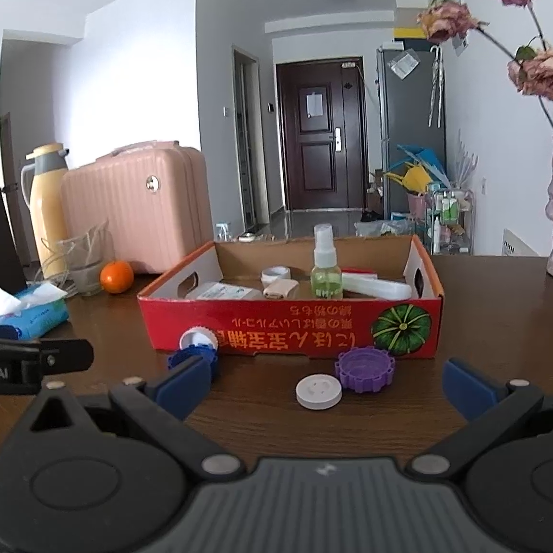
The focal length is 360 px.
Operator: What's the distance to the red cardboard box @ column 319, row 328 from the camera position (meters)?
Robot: The red cardboard box @ column 319, row 328 sits about 0.354m away.
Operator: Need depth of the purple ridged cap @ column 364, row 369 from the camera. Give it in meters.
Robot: It's roughly 0.316m from the lens.
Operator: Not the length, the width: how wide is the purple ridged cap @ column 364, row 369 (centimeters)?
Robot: I'd estimate 5.5cm.
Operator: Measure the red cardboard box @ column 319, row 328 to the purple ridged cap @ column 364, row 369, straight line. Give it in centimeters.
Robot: Around 6.5cm.
